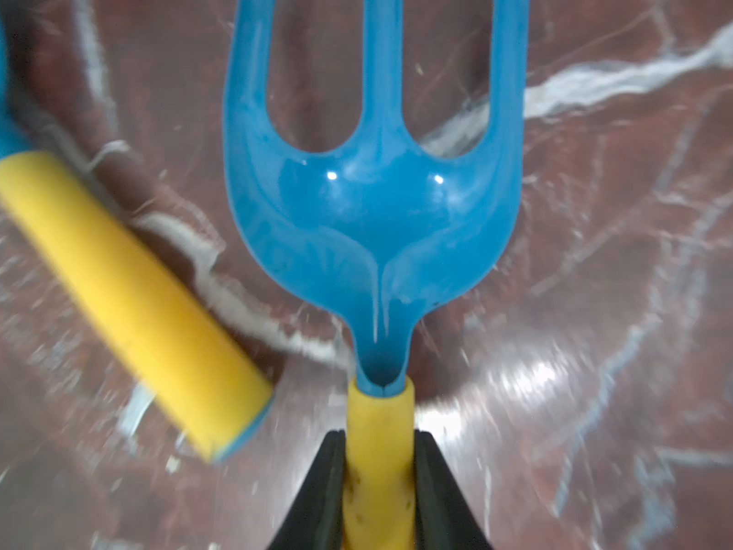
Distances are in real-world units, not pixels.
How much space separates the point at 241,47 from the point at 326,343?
0.09 metres

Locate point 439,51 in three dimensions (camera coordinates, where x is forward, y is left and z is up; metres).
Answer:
(0.088, -0.021, 0.060)

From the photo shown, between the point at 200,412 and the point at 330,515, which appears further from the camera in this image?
the point at 200,412

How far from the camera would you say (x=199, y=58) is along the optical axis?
0.316 feet

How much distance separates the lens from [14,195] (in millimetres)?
92

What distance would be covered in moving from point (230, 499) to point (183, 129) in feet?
0.43

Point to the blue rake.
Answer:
[375, 214]

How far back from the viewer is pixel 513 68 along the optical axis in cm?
8.6

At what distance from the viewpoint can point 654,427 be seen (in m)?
0.10

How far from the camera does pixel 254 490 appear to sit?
12.6cm

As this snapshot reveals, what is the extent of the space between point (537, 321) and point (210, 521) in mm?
148

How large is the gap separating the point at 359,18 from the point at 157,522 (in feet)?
0.63

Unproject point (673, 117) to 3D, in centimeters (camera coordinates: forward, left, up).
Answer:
(8.4, -8.7, 4.2)

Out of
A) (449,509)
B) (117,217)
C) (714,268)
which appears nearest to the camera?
(449,509)

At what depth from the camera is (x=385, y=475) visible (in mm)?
75

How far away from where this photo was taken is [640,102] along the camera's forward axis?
0.08 m

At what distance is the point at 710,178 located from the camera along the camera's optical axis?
85 millimetres

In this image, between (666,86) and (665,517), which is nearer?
(666,86)
